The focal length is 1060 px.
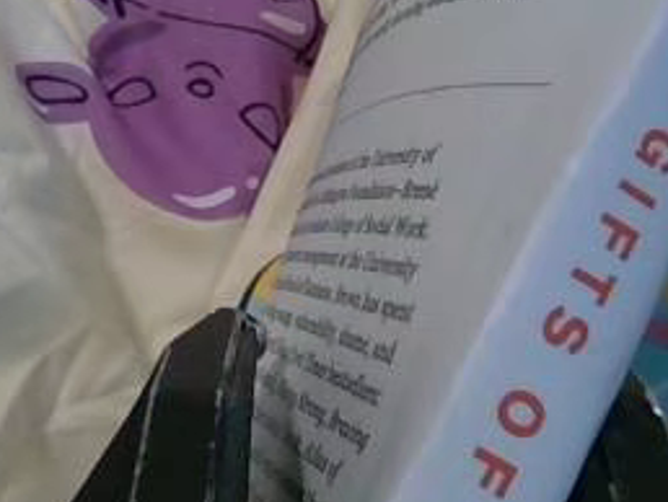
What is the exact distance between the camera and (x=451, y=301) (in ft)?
0.24

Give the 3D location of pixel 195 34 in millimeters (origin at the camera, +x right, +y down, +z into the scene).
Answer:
(-37, -57, 278)

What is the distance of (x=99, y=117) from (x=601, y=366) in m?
0.21

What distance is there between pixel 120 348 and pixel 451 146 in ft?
0.47

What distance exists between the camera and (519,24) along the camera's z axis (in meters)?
0.09

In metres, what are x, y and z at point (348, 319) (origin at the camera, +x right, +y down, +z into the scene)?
(0.001, 0.006, 0.096)

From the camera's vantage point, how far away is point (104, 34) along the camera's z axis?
274 mm

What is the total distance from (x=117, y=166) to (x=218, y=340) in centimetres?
16.4

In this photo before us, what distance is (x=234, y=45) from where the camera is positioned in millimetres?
278

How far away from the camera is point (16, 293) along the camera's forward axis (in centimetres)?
21.6

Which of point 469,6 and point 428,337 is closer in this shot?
point 428,337

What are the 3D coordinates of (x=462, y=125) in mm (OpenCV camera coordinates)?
(11, -11, 91)

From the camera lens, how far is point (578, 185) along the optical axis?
69 millimetres

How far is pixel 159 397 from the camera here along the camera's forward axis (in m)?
0.09

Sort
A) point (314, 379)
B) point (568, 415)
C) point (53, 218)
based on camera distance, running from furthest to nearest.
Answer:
point (53, 218)
point (314, 379)
point (568, 415)

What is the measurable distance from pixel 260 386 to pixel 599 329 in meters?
0.06

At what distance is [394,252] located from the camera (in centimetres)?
9.1

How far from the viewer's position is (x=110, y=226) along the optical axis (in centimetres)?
24.3

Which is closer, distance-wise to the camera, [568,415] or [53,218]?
[568,415]

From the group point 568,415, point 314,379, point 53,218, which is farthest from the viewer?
point 53,218

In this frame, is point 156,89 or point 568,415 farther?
point 156,89

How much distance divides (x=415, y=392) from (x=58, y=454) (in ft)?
0.47

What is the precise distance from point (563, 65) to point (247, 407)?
39 millimetres
